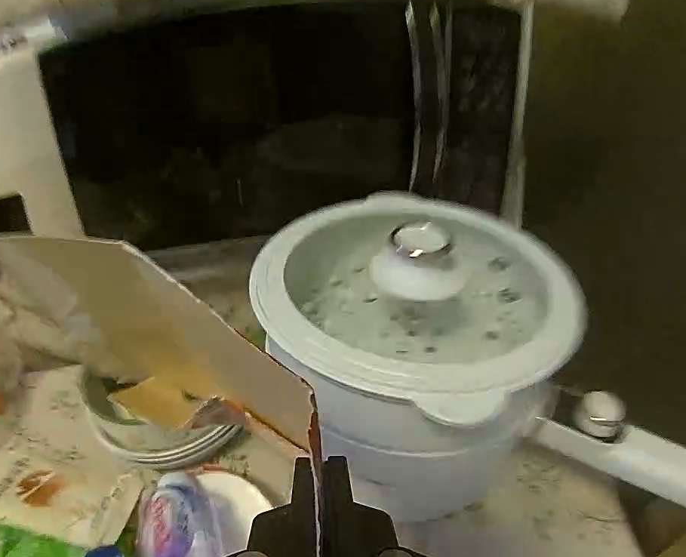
Depth estimate for the spot at (473, 16), please. Give it in centimeters. -> 36.2 centimetres.
The spot at (460, 318) vs the spot at (234, 115), which is nearer the lens? -> The spot at (460, 318).
Guess how far the spot at (90, 184) is from the lens. Give it in centimeters. -> 39.5 centimetres.
For this image, determine the depth of the spot at (660, 131). Give it in centimeters. -> 41.1 centimetres.
